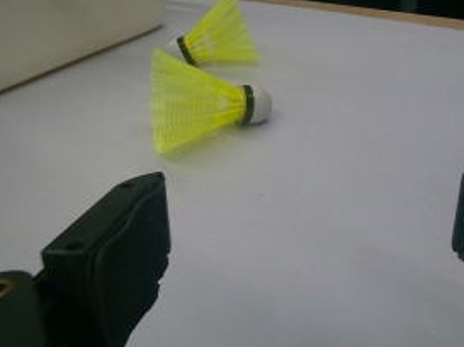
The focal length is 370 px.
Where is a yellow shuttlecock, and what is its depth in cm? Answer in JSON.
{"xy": [199, 102], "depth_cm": 23.2}
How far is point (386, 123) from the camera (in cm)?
25.9
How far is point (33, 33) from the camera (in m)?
0.32
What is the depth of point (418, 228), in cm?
18.3
